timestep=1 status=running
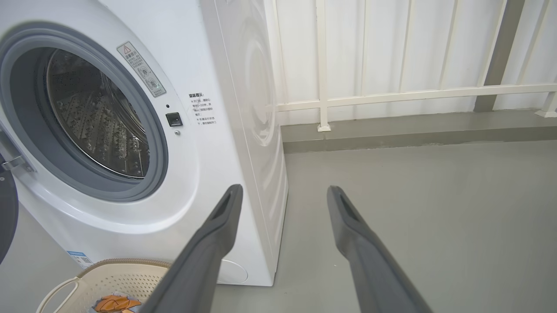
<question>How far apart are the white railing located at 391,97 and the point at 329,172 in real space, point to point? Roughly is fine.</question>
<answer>About 0.49 m.</answer>
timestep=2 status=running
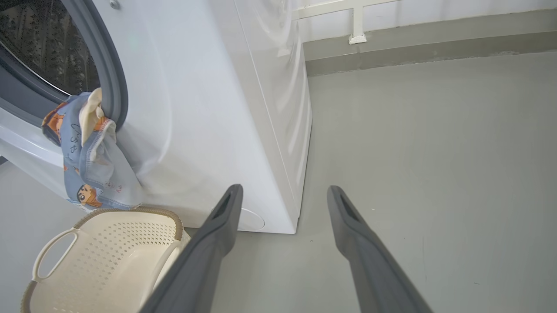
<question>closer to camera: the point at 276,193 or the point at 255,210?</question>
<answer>The point at 276,193.</answer>
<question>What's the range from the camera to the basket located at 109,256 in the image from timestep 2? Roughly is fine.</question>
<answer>About 0.47 m.</answer>
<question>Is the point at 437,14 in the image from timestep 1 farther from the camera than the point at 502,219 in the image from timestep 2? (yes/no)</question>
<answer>Yes.</answer>
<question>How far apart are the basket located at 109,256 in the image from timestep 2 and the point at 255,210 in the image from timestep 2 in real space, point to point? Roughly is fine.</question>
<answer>About 0.39 m.</answer>
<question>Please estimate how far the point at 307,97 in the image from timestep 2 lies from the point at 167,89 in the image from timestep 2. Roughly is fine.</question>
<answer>About 0.40 m.</answer>
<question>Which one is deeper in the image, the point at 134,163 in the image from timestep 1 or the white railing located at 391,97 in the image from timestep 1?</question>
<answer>The white railing located at 391,97 in the image from timestep 1.</answer>
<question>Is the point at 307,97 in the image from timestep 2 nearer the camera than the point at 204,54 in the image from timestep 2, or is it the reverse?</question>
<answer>The point at 204,54 in the image from timestep 2.</answer>
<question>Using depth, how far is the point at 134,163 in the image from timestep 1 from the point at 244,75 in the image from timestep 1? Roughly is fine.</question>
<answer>About 0.35 m.</answer>
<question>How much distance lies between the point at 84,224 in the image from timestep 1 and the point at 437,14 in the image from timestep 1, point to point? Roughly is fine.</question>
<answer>About 1.38 m.</answer>
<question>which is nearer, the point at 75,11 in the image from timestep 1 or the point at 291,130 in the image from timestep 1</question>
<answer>The point at 75,11 in the image from timestep 1.</answer>
